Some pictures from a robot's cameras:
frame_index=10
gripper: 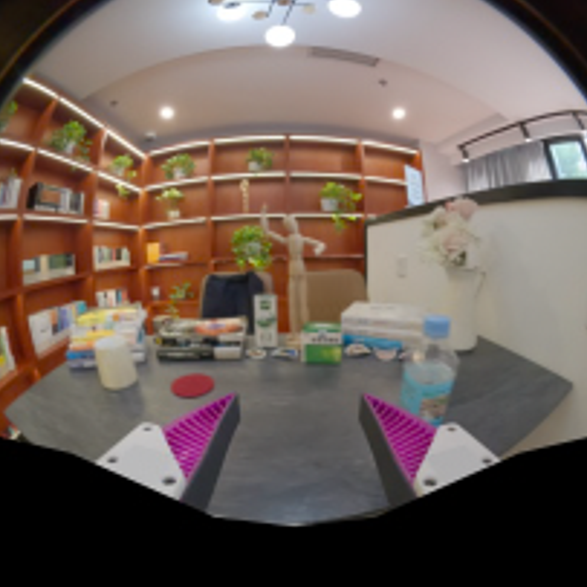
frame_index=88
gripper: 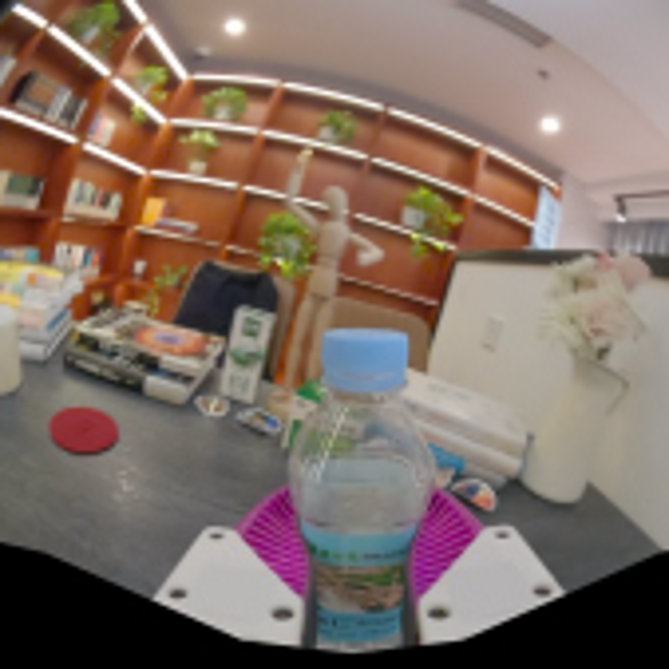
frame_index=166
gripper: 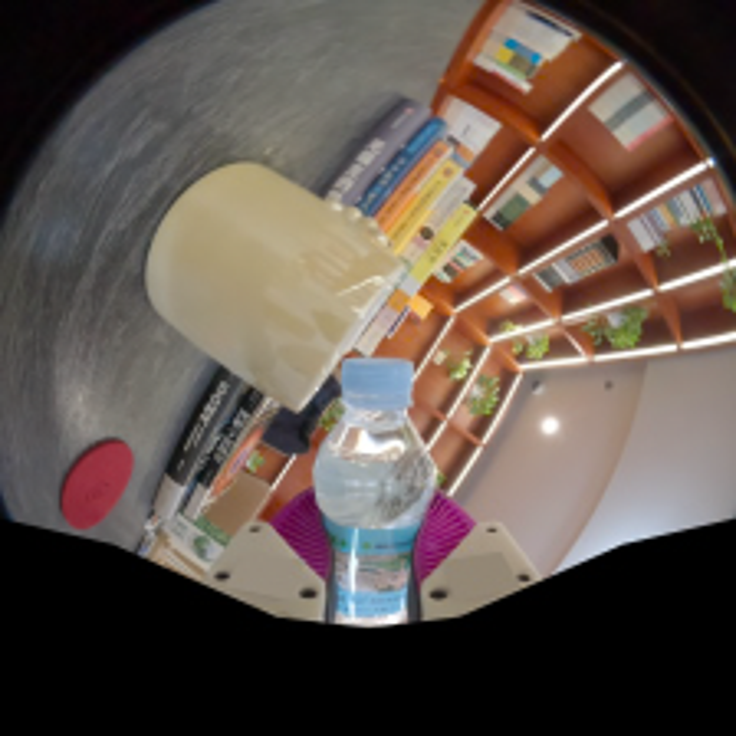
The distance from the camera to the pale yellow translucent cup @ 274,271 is 0.081 m.
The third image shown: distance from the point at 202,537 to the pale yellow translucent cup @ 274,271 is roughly 0.381 m
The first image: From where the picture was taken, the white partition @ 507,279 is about 0.496 m away.
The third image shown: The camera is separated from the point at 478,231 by 1.491 m.
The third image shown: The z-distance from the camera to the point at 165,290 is 0.085 m.
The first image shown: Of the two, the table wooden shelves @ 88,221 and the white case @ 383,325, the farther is the table wooden shelves.
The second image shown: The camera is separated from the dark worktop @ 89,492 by 0.210 m.
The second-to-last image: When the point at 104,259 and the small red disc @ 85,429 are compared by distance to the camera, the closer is the small red disc @ 85,429.
